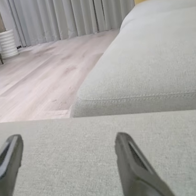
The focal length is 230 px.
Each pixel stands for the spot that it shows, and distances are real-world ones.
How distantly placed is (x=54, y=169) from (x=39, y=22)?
3.798m

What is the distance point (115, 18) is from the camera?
348.9 centimetres

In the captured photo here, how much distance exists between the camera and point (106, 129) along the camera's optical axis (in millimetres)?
313

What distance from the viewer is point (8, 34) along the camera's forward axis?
309.8 cm

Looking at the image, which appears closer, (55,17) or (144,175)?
(144,175)

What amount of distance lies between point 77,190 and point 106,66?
488 millimetres

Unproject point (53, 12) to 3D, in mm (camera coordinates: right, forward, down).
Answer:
(-686, 3610, -1301)

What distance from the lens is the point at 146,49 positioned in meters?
0.687

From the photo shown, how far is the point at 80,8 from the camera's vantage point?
11.549 feet

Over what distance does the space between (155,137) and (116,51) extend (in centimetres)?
53.8

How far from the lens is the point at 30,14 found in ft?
12.081

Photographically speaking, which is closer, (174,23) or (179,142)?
(179,142)

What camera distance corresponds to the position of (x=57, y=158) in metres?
0.257

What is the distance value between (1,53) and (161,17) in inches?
97.89

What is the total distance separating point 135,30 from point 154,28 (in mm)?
85

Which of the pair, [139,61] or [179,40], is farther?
[179,40]

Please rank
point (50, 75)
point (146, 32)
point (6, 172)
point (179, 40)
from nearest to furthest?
point (6, 172) < point (179, 40) < point (146, 32) < point (50, 75)

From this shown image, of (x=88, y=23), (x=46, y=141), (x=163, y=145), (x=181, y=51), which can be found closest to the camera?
(x=163, y=145)

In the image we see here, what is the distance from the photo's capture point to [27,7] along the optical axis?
3.648 meters

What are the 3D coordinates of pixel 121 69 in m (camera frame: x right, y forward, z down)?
(0.057, 0.592, -0.069)

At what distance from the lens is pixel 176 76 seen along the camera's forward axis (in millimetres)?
509

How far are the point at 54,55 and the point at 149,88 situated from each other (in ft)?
7.753

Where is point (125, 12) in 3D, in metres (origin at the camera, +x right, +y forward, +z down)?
(0.369, 3.436, -1.184)
